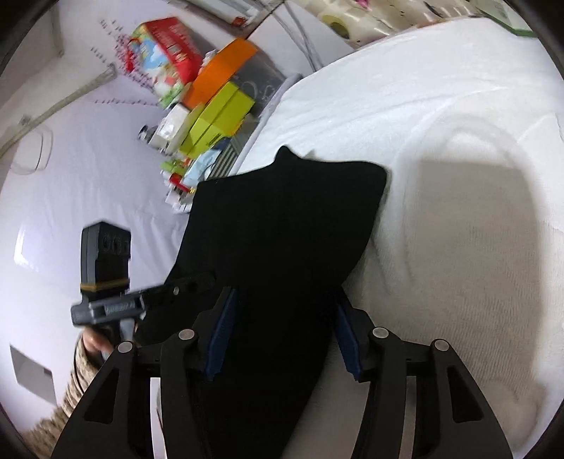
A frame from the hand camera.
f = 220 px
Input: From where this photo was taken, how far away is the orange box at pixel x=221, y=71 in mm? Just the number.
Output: 432
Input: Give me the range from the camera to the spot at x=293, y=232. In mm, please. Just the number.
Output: 152
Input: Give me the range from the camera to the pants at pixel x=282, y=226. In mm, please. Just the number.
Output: 160
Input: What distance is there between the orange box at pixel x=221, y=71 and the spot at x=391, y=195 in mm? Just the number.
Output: 560
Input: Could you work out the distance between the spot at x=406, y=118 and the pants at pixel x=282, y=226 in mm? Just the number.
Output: 131
